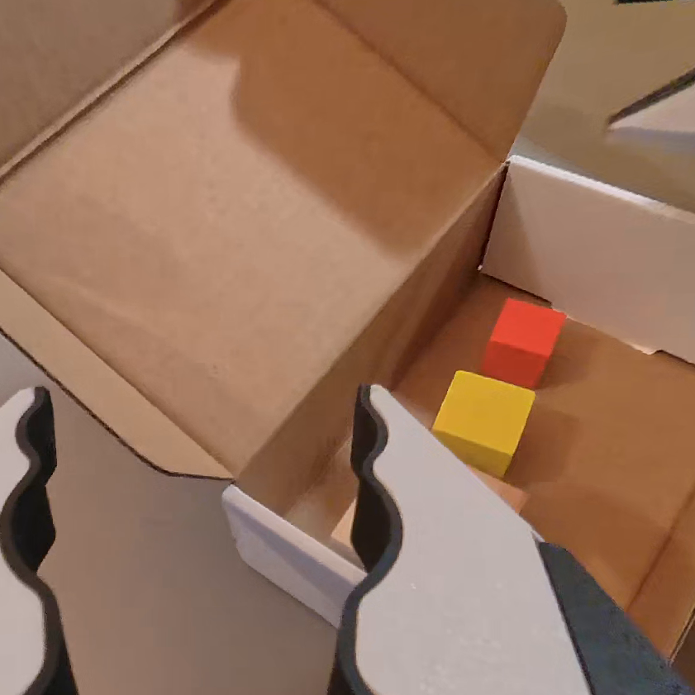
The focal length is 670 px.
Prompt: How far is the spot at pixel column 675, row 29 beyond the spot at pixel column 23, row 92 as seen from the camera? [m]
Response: 0.211 meters

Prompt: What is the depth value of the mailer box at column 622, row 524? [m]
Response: 0.227 meters

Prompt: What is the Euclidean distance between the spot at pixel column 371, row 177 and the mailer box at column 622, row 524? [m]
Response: 0.136 meters

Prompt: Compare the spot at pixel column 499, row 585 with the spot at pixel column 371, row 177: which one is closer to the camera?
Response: The spot at pixel column 499, row 585

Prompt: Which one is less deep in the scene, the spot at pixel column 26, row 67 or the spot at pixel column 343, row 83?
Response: The spot at pixel column 26, row 67

